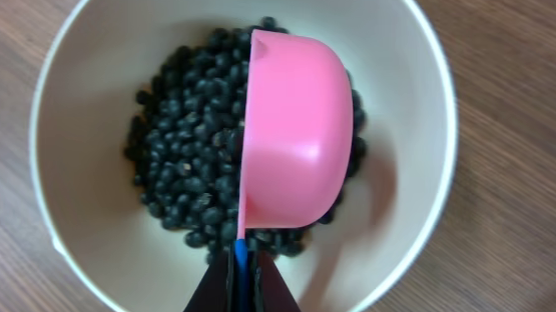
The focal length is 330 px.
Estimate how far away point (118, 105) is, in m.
0.176
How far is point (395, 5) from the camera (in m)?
0.121
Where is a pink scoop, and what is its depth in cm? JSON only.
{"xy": [298, 139], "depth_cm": 9.1}
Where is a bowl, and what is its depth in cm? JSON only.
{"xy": [150, 10], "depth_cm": 16.0}
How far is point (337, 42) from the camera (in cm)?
16.4
